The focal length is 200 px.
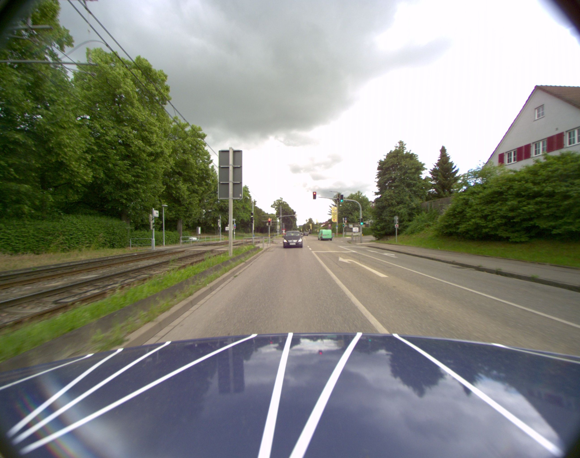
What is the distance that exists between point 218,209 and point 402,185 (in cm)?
3654

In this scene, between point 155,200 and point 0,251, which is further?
point 155,200

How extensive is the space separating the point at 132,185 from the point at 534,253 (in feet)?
79.0

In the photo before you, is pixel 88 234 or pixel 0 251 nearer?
pixel 0 251

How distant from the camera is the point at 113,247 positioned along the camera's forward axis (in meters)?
14.8

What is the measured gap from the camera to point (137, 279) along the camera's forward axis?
24.1ft

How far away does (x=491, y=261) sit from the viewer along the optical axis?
381 inches

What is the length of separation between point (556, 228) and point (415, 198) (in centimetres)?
1620

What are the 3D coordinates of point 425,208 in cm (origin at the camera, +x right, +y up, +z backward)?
(1455, 251, -2212)

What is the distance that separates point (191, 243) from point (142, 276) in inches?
761

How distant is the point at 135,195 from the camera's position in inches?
615

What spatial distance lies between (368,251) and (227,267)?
11615 millimetres

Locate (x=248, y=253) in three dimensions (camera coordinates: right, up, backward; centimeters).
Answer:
(-256, -136, -1231)

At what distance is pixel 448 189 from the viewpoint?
91.6 feet

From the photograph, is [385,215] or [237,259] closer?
[237,259]

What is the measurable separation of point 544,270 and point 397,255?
22.0ft

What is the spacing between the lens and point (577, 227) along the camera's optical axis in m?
8.17

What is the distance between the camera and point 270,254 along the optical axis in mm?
14117

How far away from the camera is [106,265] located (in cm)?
1041

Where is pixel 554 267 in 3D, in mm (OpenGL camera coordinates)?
(10055, -1385, -7779)

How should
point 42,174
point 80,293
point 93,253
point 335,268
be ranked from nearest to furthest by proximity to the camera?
point 80,293
point 335,268
point 93,253
point 42,174

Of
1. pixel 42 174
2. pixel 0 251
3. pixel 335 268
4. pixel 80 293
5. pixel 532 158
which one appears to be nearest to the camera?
pixel 80 293

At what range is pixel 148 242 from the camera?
18.7 metres
